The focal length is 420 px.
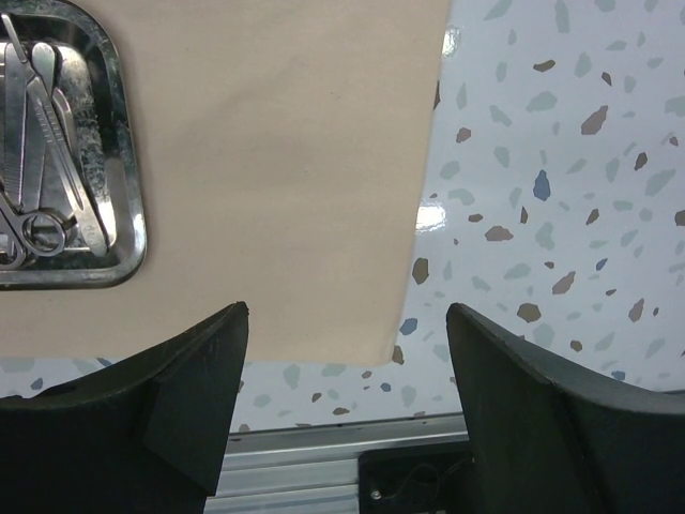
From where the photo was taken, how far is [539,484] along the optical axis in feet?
0.255

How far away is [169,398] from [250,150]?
0.660 feet

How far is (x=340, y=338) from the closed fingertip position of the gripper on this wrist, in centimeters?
17.0

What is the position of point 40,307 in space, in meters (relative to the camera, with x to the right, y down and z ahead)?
(-0.208, 0.030, 0.278)

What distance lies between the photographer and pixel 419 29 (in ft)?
0.810

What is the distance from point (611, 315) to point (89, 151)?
395 millimetres

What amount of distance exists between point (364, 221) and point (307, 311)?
7.7cm

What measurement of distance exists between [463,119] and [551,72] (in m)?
0.063

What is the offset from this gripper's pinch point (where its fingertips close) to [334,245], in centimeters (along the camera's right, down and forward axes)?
(-1.0, -3.0, 13.9)

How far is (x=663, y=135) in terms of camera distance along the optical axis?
29.0 cm

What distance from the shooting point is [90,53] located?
22.8 centimetres

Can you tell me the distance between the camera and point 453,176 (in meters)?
0.283

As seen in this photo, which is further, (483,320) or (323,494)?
(323,494)

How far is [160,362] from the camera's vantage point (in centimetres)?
9.0

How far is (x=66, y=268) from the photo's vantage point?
267 mm

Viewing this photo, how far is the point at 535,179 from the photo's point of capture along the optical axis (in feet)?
0.955

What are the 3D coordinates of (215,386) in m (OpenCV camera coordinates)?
(-0.036, 0.033, 0.113)

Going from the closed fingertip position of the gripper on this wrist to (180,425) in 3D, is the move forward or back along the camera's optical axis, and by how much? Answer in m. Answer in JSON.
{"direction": "back", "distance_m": 0.059}

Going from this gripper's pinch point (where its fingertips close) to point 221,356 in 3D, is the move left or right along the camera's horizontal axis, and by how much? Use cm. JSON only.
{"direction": "left", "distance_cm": 3.5}

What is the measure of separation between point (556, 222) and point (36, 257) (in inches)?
13.83

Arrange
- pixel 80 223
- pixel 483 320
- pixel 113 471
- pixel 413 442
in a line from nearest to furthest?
pixel 113 471 → pixel 483 320 → pixel 80 223 → pixel 413 442

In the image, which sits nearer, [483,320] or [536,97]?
[483,320]

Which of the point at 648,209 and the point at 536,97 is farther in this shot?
the point at 648,209

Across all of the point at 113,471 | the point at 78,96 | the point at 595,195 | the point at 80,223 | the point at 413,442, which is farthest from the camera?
the point at 413,442

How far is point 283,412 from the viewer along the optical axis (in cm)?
33.6

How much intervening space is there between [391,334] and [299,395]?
0.088m

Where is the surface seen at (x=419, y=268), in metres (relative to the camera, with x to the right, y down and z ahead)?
(0.049, 0.003, 0.305)
